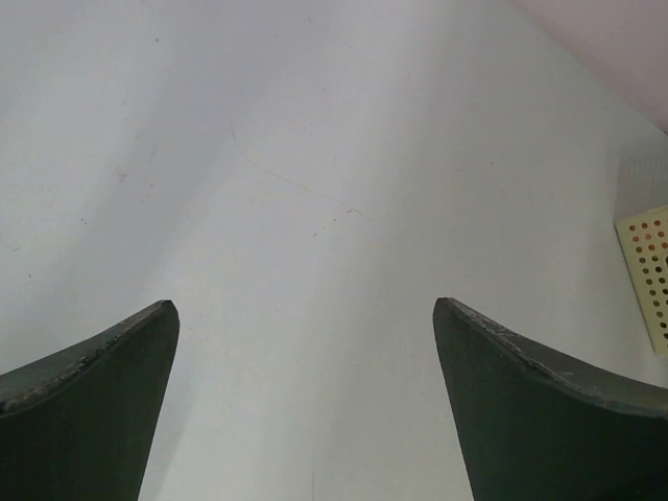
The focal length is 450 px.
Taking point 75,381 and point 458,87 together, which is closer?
point 75,381

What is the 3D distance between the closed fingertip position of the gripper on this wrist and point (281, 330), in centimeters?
24.5

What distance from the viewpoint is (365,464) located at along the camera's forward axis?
15.85 inches

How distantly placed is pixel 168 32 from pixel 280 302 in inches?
10.09

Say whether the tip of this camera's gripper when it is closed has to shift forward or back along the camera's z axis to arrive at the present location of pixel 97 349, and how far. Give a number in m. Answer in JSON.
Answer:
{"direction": "back", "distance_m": 0.054}

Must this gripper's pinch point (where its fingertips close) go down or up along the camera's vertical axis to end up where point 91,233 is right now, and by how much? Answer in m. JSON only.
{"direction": "up", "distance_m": 0.032}

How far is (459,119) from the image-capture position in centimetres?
53.4

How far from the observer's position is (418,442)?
43.2 centimetres

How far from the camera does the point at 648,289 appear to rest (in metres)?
0.614

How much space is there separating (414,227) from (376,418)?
193 mm

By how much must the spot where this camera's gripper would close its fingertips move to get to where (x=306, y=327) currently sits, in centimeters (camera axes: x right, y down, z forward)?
(-1.5, 4.9, 24.9)

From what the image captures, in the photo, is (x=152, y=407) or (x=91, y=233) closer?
(x=152, y=407)

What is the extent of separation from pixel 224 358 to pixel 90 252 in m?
0.133

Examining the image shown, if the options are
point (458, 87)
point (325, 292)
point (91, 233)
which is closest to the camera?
point (91, 233)

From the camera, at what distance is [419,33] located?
0.528m

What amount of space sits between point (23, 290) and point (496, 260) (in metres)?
0.458

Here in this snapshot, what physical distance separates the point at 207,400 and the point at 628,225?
585 mm

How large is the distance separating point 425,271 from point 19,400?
1.407ft

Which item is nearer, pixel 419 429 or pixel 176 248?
pixel 176 248

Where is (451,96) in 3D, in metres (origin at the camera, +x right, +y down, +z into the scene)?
(0.137, -0.181, 0.535)

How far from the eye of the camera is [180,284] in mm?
353

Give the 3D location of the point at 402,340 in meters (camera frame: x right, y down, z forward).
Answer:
(0.066, 0.088, 0.443)

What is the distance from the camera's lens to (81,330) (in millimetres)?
316

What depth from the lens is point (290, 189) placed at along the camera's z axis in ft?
1.359

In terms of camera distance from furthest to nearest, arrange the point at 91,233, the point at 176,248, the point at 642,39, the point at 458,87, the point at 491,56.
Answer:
the point at 642,39, the point at 491,56, the point at 458,87, the point at 176,248, the point at 91,233

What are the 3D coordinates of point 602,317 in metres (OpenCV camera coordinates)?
(0.344, 0.086, 0.591)

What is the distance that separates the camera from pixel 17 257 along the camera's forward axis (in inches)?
11.98
